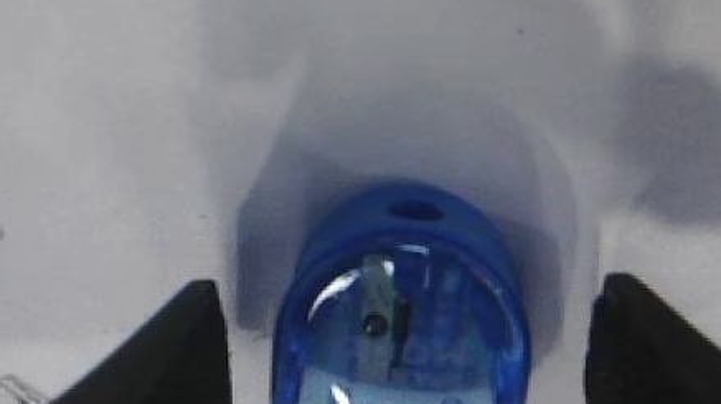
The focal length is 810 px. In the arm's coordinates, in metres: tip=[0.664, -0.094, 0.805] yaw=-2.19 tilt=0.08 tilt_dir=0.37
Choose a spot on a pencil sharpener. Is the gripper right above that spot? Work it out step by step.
Pencil sharpener: at (401, 327)
Spot straight below the gripper: (402, 299)
Offset right in the image ≈ 0.000 m
Offset up in the image ≈ 0.001 m
Image right, in the arm's axes = (cos(yaw), sin(yaw)) = (cos(-2.19), sin(-2.19)) = (-0.580, -0.814)
Image up, in the arm's axes = (-sin(yaw), cos(yaw)) = (0.814, -0.580)
Move = offset right * image right + offset up * image up = 0.000 * (-0.580, -0.814) + 0.001 * (0.814, -0.580) = (0.001, -0.001) m
Target = tip + move = (0.664, -0.094) + (0.001, -0.001) = (0.665, -0.095) m
Length of the move = sqrt(0.001^2 + (-0.001)^2) = 0.001 m
Lined up (within 0.02 m)? 0.001 < 0.02, so yes
